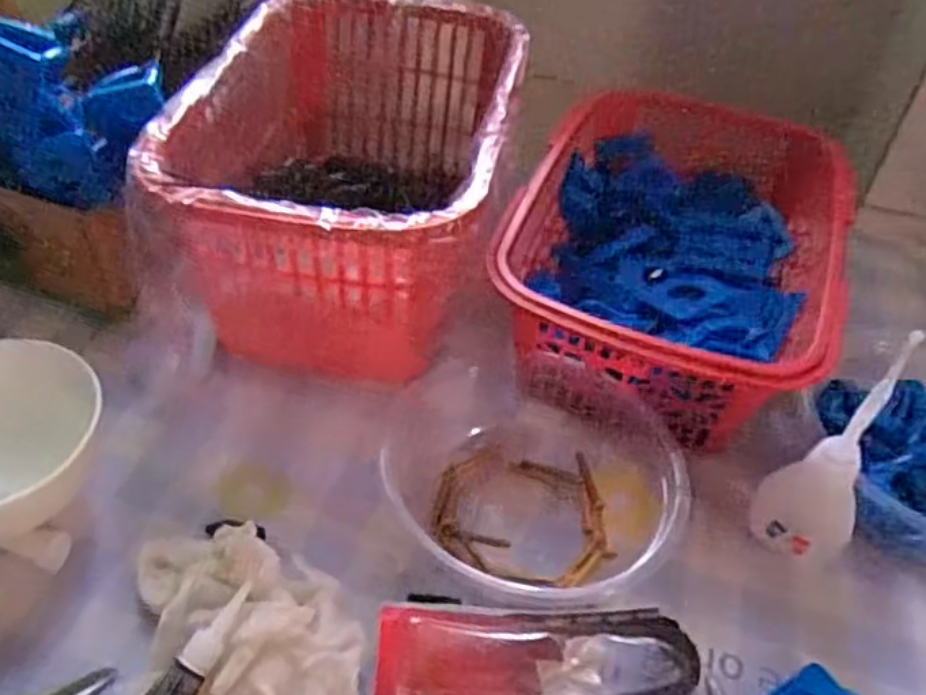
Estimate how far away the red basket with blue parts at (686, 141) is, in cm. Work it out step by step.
Opposite edges: (488, 269), (844, 269)
Real size: about 18.4 cm
Size in pixels = 844 - 488 = 356 px
Focal length: about 810 px
Depth = focal length * real size / size in pixels = 810 * 18.4 / 356 = 41.9 cm
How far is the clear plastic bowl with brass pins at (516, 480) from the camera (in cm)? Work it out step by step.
Opposite edges: (435, 558), (662, 421)
Real size: about 11.2 cm
Size in pixels = sqrt((662 - 435)^2 + (558 - 421)^2) = 265 px
Depth = focal length * real size / size in pixels = 810 * 11.2 / 265 = 34.2 cm
